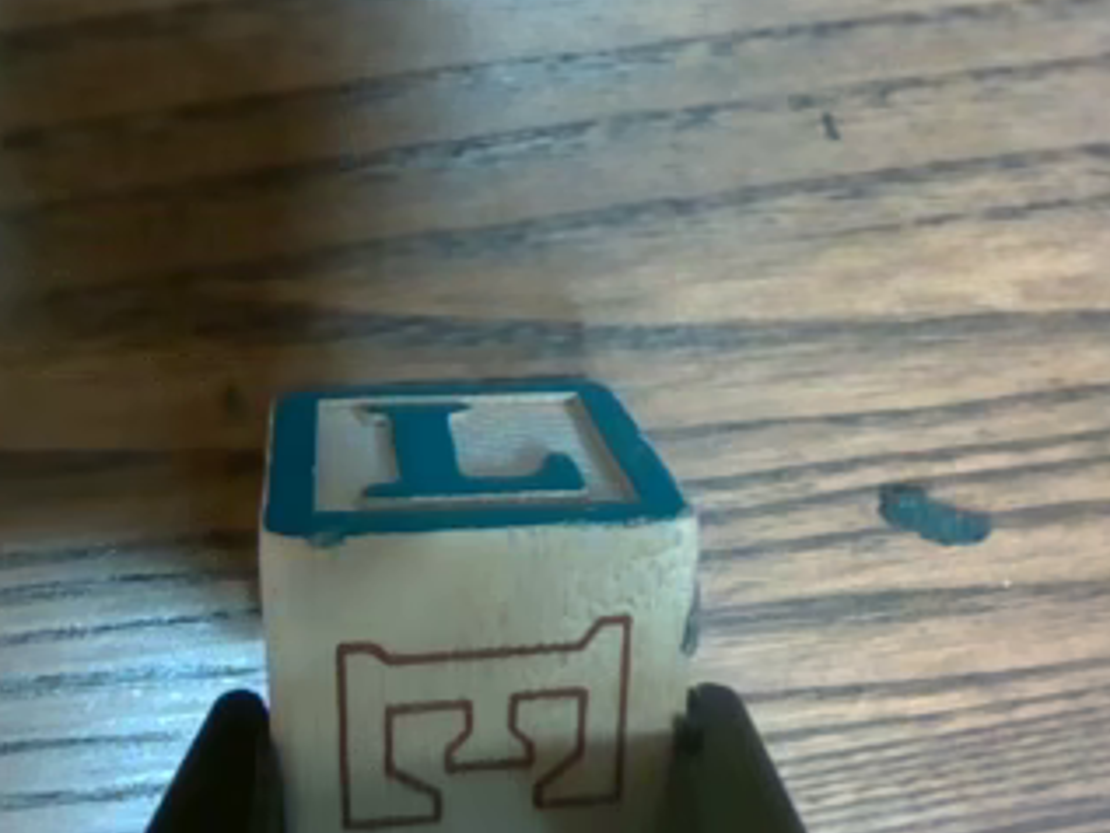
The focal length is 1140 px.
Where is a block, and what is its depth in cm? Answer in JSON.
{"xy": [477, 544], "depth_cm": 7.4}
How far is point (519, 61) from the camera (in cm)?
9.7
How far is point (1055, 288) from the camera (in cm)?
11.2
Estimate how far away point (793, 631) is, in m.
0.12
